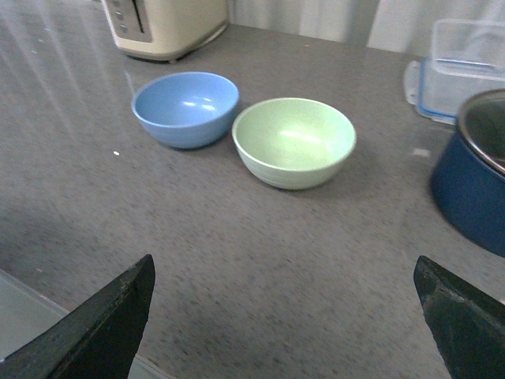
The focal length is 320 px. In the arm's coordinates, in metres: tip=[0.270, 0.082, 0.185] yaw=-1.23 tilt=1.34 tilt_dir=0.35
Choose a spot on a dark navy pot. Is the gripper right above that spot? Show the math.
Dark navy pot: pixel (467, 183)
Where the gripper would land: below the image
Error right in the image ≈ 0.184 m
Error up in the image ≈ 0.157 m
Image right, in the arm's axes = (cos(yaw), sin(yaw)) = (cos(-1.23), sin(-1.23)) = (0.334, -0.942)
Image up, in the arm's axes = (-sin(yaw), cos(yaw)) = (0.942, 0.334)
Move = error right * image right + error up * image up = 0.184 * (0.334, -0.942) + 0.157 * (0.942, 0.334) = (0.209, -0.121) m
Goal = tip + move = (0.270, 0.082) + (0.209, -0.121) = (0.479, -0.039) m
Length of the move = sqrt(0.209^2 + (-0.121)^2) = 0.241 m
Lined up (within 0.02 m)? 0.241 >= 0.02, so no
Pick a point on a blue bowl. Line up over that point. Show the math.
Blue bowl: pixel (186, 110)
Where the gripper would land: below the image
Error right in the image ≈ -0.110 m
Error up in the image ≈ 0.351 m
Image right, in the arm's axes = (cos(yaw), sin(yaw)) = (cos(-1.23), sin(-1.23)) = (0.334, -0.942)
Image up, in the arm's axes = (-sin(yaw), cos(yaw)) = (0.942, 0.334)
Move = error right * image right + error up * image up = -0.110 * (0.334, -0.942) + 0.351 * (0.942, 0.334) = (0.294, 0.221) m
Goal = tip + move = (0.270, 0.082) + (0.294, 0.221) = (0.564, 0.303) m
Length of the move = sqrt(0.294^2 + 0.221^2) = 0.368 m
Lined up before the move (within 0.02 m)? 0.368 >= 0.02, so no
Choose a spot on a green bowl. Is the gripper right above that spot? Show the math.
Green bowl: pixel (293, 142)
Where the gripper would land: below the image
Error right in the image ≈ 0.037 m
Error up in the image ≈ 0.278 m
Image right, in the arm's axes = (cos(yaw), sin(yaw)) = (cos(-1.23), sin(-1.23)) = (0.334, -0.942)
Image up, in the arm's axes = (-sin(yaw), cos(yaw)) = (0.942, 0.334)
Move = error right * image right + error up * image up = 0.037 * (0.334, -0.942) + 0.278 * (0.942, 0.334) = (0.274, 0.058) m
Goal = tip + move = (0.270, 0.082) + (0.274, 0.058) = (0.544, 0.140) m
Length of the move = sqrt(0.274^2 + 0.058^2) = 0.280 m
Lined up (within 0.02 m)? 0.280 >= 0.02, so no
